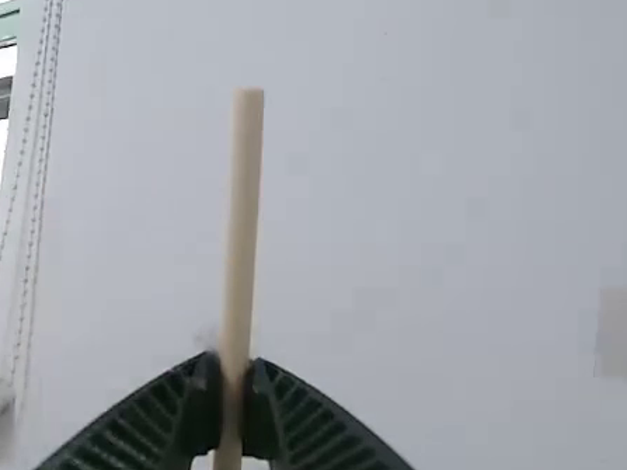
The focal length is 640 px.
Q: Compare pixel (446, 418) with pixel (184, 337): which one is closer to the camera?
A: Pixel (446, 418)
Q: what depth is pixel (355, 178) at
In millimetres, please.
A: 451 millimeters
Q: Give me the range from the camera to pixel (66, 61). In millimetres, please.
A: 556 millimeters
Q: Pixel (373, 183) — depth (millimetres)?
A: 447 millimeters
